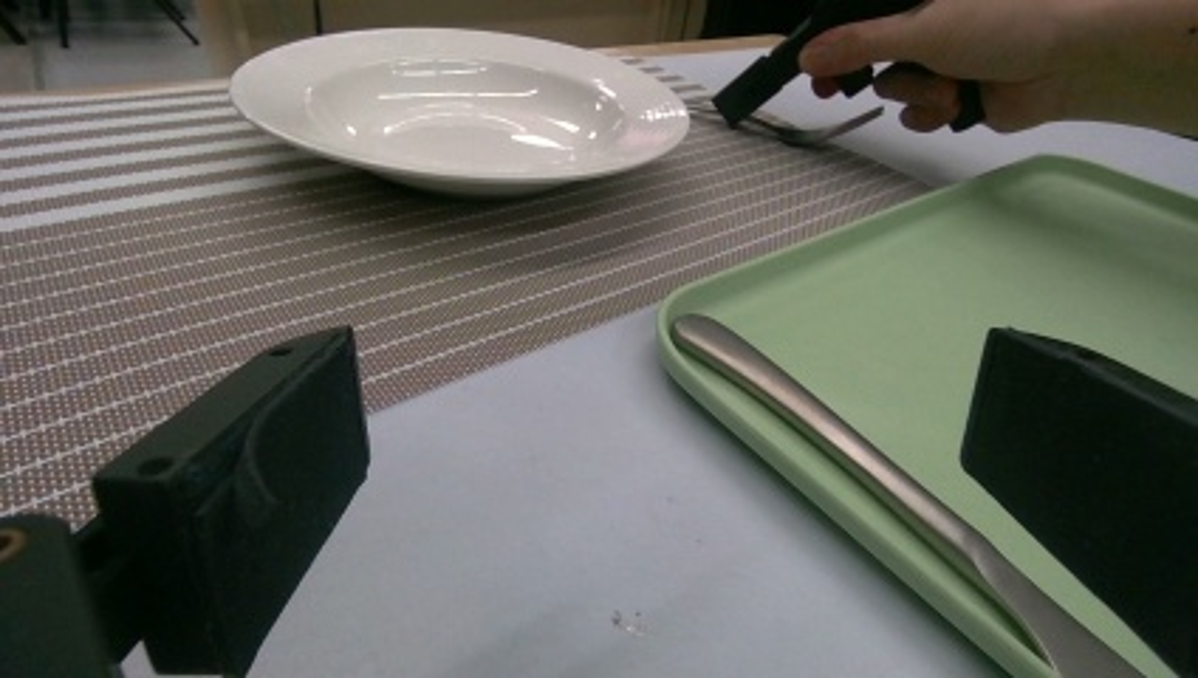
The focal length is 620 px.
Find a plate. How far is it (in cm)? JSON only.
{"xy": [450, 108], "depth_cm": 34.2}
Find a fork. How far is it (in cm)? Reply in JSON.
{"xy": [798, 134], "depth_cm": 39.7}
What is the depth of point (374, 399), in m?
0.179
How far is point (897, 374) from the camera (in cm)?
21.4
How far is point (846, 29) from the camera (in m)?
0.321
